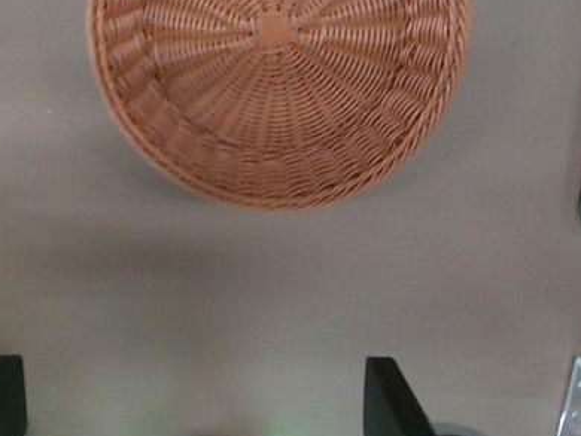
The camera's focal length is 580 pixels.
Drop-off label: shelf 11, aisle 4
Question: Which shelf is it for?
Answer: It's for shelf 11.

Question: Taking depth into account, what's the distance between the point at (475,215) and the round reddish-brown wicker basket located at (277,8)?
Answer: Best guess: 10.7 in.

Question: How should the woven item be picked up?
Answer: Grip it gently by its rim so the weave doesn't bend or snap.

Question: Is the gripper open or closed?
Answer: It's open.

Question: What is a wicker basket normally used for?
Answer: Holding bread, fruit or small items.

